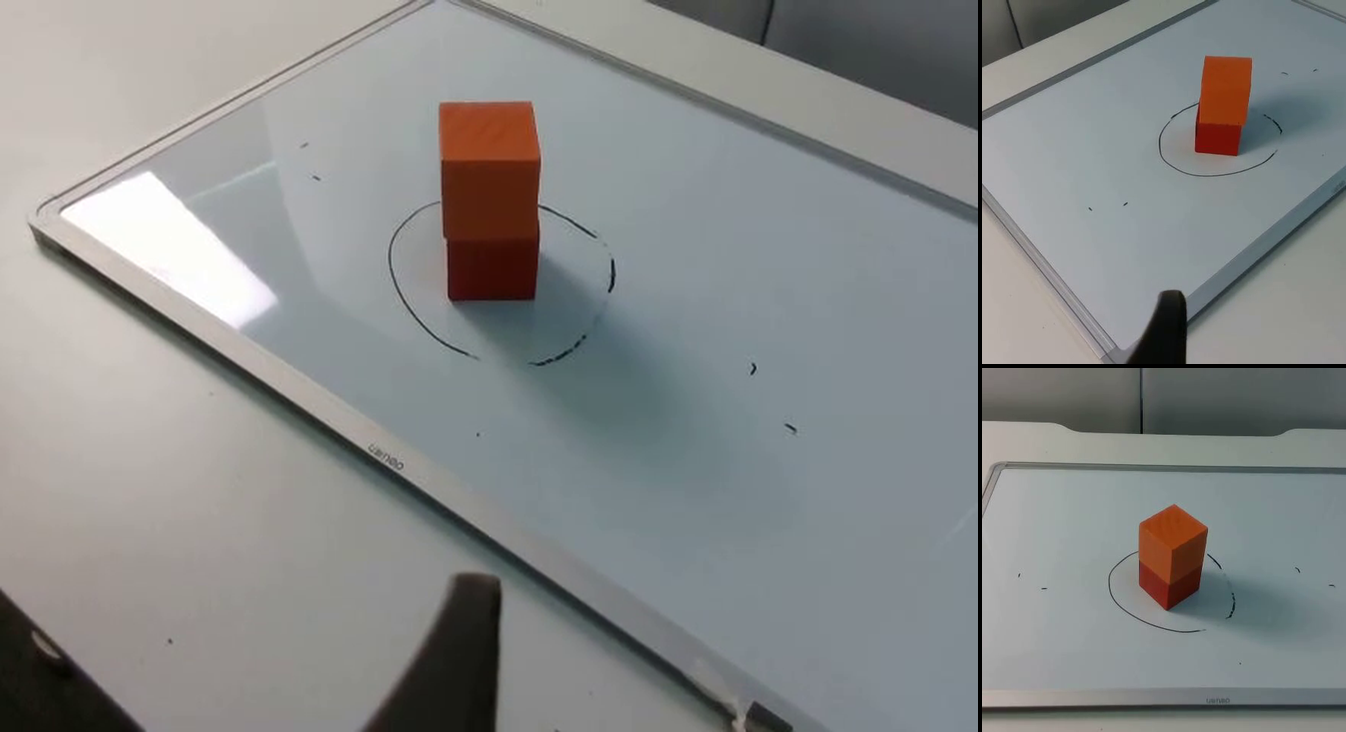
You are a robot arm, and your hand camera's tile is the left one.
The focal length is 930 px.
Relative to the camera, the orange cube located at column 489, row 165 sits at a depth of 46 cm.
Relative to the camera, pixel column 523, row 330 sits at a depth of 52 cm.
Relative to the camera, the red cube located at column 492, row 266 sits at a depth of 51 cm.
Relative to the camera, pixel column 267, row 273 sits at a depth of 55 cm.
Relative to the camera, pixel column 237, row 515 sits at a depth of 44 cm.
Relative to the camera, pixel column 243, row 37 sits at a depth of 73 cm.
